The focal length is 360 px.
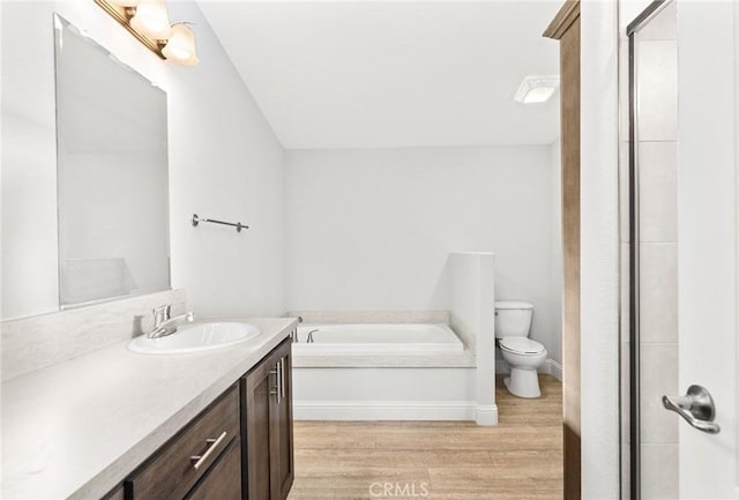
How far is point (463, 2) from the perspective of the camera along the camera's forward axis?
2.08 meters

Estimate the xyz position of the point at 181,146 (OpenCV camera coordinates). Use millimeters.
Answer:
(-985, -546, 1897)

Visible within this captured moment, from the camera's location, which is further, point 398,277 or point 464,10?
point 398,277

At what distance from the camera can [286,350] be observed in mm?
1639

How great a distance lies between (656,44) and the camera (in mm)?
1009

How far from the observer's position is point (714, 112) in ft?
1.98

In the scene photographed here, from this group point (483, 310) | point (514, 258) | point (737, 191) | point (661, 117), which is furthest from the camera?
point (514, 258)

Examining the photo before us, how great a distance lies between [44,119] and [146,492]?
1.13 m

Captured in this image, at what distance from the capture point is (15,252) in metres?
1.02

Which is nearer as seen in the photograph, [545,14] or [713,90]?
[713,90]

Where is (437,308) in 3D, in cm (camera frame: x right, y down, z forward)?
(68, 60, 365)

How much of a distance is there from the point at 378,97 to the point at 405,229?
1.32 meters

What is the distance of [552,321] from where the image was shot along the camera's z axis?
3527mm

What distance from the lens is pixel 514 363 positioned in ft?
9.77

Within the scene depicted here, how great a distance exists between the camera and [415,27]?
2.23 metres

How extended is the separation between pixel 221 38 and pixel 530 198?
9.87 ft

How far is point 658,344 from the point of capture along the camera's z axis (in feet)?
3.41

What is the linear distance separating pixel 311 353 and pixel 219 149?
61.5 inches

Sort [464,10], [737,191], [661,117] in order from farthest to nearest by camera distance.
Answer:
[464,10]
[661,117]
[737,191]

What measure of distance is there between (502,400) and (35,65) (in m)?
3.29

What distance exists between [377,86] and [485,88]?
0.84 m

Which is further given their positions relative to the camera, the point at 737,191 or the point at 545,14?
the point at 545,14

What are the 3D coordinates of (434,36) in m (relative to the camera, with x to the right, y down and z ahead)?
(0.41, -1.36, 2.29)
